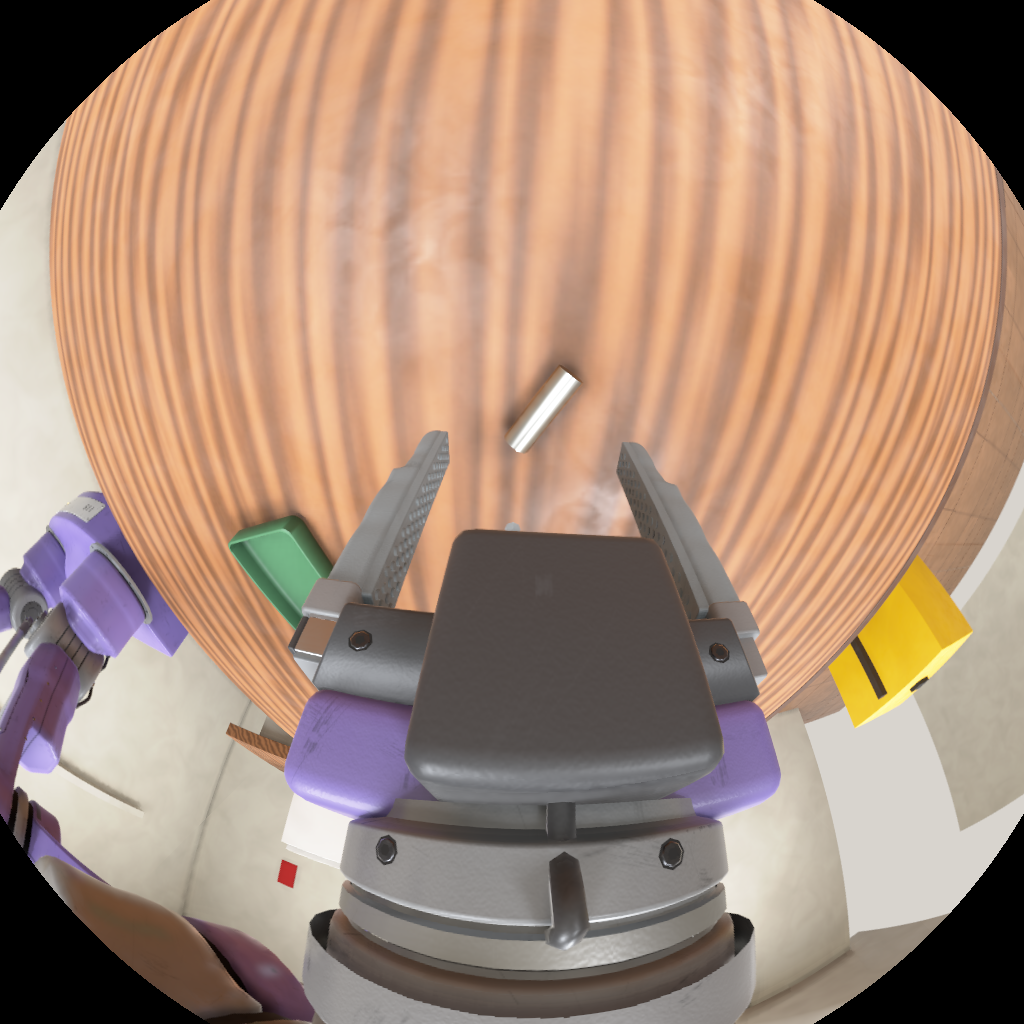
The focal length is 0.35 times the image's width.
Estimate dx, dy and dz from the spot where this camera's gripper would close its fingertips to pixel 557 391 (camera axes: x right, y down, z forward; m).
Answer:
(0.012, -0.032, 0.006)

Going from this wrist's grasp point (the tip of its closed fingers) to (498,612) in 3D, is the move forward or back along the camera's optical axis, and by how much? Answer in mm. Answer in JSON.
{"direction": "back", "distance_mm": 127}

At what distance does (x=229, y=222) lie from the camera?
0.388 ft

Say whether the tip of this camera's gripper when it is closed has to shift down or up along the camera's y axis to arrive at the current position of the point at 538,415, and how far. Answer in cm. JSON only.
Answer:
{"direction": "up", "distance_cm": 2.1}

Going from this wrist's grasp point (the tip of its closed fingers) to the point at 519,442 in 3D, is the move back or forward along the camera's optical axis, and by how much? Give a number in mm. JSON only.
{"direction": "forward", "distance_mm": 24}

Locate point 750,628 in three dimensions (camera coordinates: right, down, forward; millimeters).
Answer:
(58, 29, 71)

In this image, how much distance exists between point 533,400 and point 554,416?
0.046ft

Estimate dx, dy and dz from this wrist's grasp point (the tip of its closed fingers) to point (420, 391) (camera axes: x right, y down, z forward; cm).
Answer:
(-6.2, -3.9, 2.4)

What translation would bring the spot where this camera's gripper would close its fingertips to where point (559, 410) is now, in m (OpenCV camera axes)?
(0.014, -0.024, 0.015)

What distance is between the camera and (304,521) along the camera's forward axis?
249mm

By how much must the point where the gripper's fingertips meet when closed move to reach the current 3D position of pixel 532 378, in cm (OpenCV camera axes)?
(0.0, -4.3, 1.8)

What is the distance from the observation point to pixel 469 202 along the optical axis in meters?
0.129

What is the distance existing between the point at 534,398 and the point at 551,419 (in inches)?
0.56

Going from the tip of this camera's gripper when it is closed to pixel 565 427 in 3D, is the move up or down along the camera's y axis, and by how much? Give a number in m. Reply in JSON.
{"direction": "up", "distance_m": 0.020}

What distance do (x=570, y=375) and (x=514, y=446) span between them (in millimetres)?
49

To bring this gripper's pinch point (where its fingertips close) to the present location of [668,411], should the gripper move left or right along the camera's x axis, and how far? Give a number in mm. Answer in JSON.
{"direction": "right", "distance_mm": 80}

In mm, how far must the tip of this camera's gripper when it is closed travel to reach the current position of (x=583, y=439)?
50

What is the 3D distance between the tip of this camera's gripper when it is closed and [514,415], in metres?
0.041

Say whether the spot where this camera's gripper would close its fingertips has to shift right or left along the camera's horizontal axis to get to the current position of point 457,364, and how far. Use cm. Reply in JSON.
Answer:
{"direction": "left", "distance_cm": 4.0}

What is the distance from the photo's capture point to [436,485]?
14.3 cm
